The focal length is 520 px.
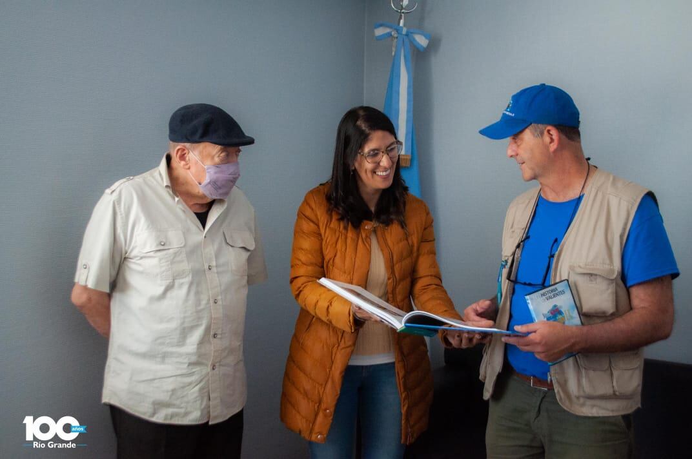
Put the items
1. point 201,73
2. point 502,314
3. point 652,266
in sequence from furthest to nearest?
1. point 201,73
2. point 502,314
3. point 652,266

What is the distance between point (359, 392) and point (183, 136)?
39.8 inches

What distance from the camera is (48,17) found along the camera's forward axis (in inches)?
66.1

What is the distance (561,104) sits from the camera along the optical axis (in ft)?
4.88

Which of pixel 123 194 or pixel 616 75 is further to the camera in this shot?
pixel 616 75

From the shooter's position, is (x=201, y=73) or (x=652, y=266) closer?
(x=652, y=266)

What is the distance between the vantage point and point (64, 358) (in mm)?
1757

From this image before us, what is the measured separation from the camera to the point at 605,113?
224 centimetres

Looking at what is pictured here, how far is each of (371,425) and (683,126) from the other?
65.1 inches

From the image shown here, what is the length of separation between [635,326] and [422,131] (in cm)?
183

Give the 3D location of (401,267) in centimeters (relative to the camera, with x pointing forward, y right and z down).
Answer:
(175, 18, 13)

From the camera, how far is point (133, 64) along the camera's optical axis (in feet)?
6.29

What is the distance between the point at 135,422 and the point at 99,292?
0.39 meters

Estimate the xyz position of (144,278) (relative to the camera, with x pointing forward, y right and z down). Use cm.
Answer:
(149, -57, 14)

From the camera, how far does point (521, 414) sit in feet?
5.00

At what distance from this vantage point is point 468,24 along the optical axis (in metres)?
2.71

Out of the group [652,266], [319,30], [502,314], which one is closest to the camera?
[652,266]

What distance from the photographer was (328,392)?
1662mm

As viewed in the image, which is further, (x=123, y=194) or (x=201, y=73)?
(x=201, y=73)

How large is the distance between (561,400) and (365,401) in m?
0.65

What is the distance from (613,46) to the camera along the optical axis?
2205mm

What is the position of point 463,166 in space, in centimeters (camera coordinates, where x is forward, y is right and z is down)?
(275, 61, -33)

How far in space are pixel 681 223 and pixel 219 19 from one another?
2064mm
